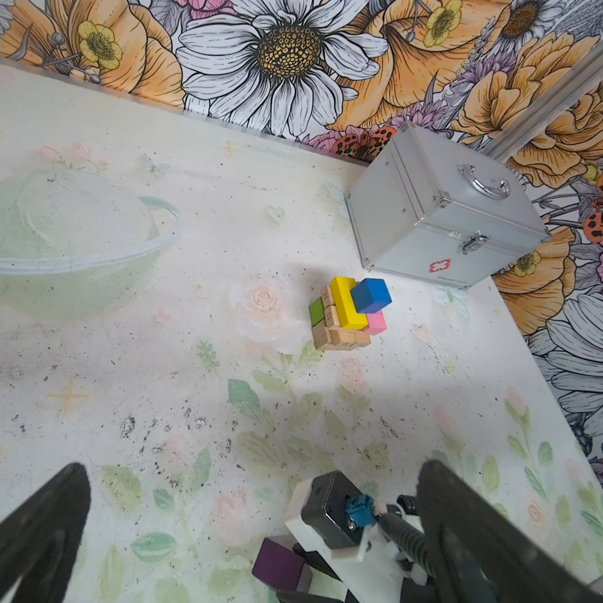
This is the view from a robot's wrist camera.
Is the purple block less than 500 mm away from the gripper tips or not? (Y/N)
Y
